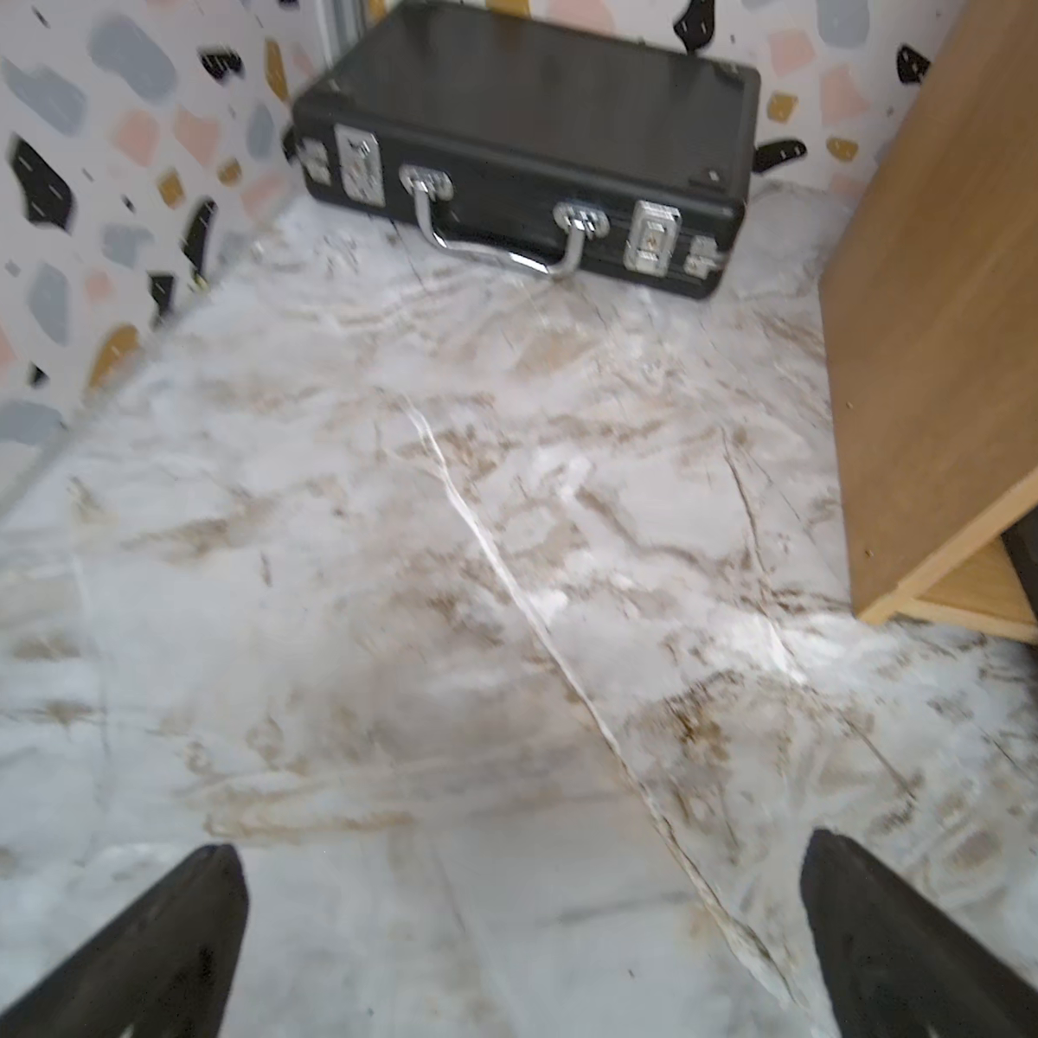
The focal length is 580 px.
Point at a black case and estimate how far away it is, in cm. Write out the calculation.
Location: (548, 113)
Edge pixels: (306, 90), (747, 188)
Span in the image = √((747 - 306)² + (188 - 90)²) = 452 px
True span ≈ 27.7 cm
Depth = focal length · true span / span in the image = 580 · 27.7 / 452 = 35.5 cm
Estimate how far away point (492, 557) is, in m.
0.28
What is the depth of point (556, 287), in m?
0.38
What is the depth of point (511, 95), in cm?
37.0
